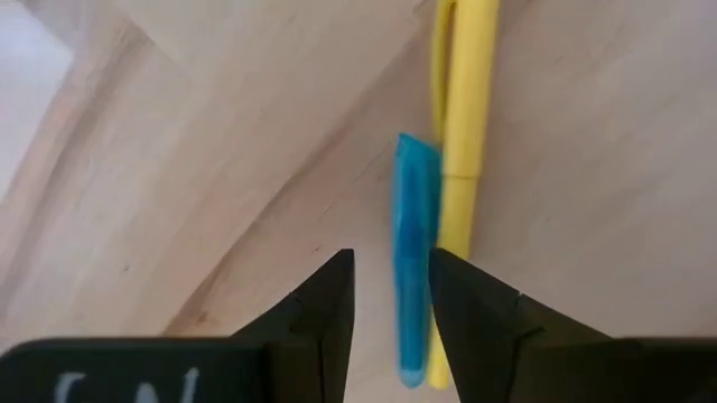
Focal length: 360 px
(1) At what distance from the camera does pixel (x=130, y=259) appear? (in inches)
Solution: About 6.2 inches
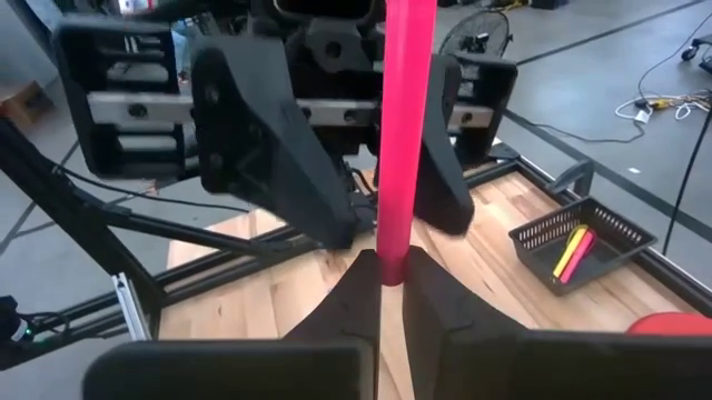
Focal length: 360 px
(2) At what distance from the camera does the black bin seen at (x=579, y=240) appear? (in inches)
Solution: About 21.7 inches
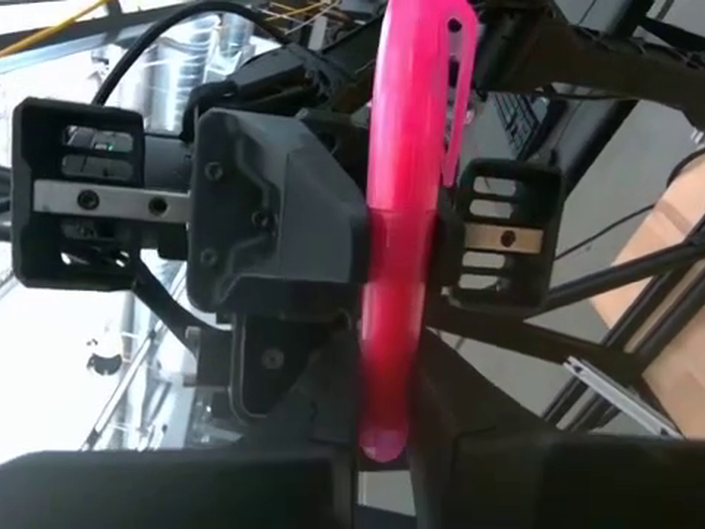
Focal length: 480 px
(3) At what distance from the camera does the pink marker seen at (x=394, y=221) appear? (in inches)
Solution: About 3.3 inches
